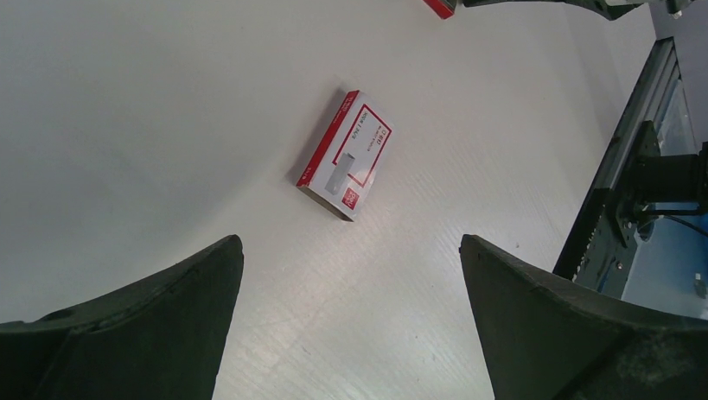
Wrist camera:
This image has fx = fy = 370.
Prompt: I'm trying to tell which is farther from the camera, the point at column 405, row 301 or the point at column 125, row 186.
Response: the point at column 405, row 301

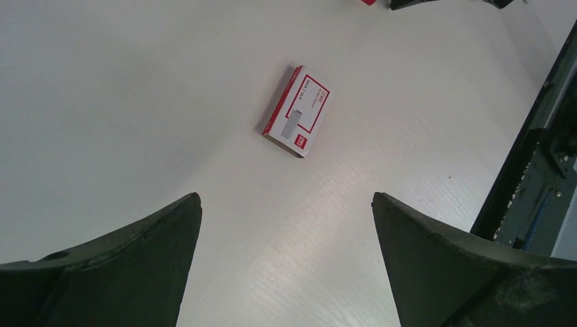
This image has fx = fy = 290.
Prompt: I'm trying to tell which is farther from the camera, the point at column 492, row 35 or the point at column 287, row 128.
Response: the point at column 492, row 35

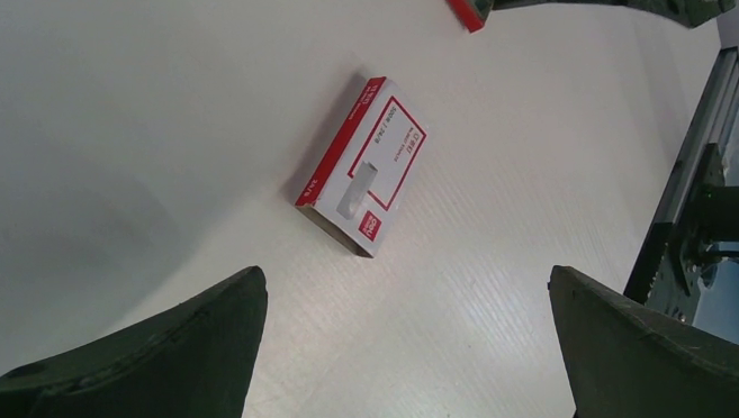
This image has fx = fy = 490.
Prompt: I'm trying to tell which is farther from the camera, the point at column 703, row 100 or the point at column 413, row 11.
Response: the point at column 703, row 100

